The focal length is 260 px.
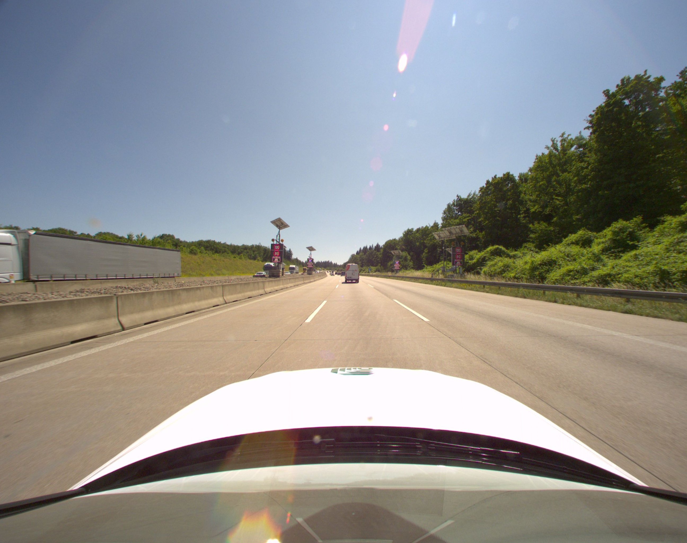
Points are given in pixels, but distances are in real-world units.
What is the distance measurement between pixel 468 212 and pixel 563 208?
31759 mm

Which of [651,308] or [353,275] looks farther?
[353,275]

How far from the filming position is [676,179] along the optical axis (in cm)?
2048

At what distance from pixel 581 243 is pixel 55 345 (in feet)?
93.5

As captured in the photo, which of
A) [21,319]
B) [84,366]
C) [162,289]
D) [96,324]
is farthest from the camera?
[162,289]

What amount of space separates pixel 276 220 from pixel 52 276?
17.6 m

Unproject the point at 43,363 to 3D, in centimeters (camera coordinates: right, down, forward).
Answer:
(-544, 165, 458)

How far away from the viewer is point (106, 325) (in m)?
6.81

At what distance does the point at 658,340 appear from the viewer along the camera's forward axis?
17.4ft

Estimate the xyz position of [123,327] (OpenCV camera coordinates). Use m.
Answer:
(-6.30, 1.59, 7.20)

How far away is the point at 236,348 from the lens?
5288 millimetres

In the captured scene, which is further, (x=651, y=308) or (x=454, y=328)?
(x=651, y=308)

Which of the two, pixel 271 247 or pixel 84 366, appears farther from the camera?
pixel 271 247

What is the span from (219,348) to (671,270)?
17240mm

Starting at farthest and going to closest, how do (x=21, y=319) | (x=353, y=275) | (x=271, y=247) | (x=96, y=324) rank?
(x=353, y=275)
(x=271, y=247)
(x=96, y=324)
(x=21, y=319)

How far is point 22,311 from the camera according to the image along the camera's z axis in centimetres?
514

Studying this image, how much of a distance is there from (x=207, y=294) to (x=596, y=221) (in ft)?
109

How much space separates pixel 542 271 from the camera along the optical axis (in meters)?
18.4

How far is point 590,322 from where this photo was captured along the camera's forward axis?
7176 millimetres

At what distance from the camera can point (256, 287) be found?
1771 centimetres

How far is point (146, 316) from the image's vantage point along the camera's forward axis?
8.15m

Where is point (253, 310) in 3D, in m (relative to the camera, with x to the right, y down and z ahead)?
(-3.96, 1.68, 10.71)

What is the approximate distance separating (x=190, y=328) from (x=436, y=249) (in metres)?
73.2
